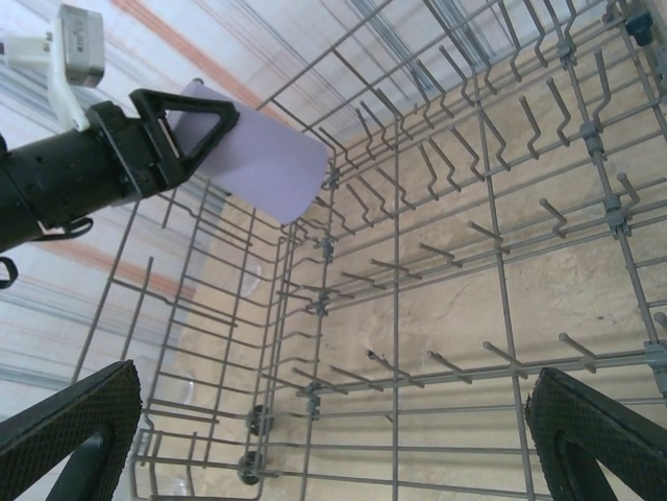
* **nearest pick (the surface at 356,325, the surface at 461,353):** The surface at 461,353
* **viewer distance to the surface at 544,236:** 36.3 cm
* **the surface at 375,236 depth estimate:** 52.4 cm
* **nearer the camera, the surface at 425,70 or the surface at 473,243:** The surface at 473,243
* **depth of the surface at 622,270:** 31.1 cm
